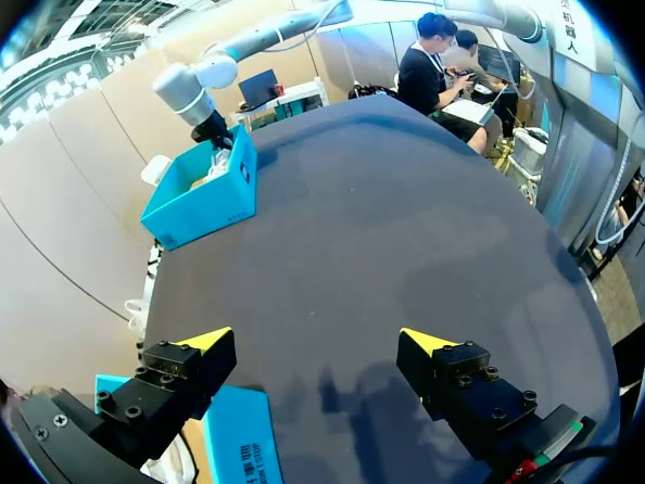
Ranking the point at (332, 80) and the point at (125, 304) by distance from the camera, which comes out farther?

The point at (332, 80)

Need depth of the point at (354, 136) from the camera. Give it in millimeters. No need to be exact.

699 mm

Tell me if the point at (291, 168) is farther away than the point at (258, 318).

Yes

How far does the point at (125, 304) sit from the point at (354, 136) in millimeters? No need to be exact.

1691 mm

